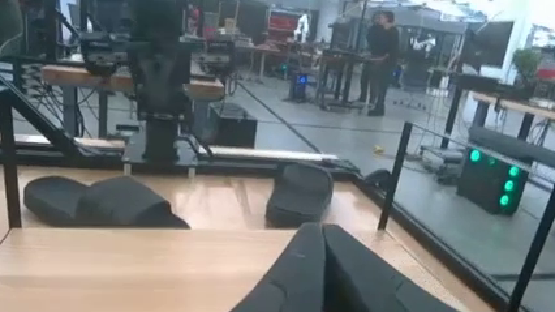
Q: how much behind point (508, 76) is point (416, 43)
Measure in feet.
A: 2.2ft
Q: Depth reading at point (506, 216)? Measure in feet.
A: 10.7ft
Q: distance from point (416, 43) to point (168, 163)? Measure in feet.
A: 13.2ft
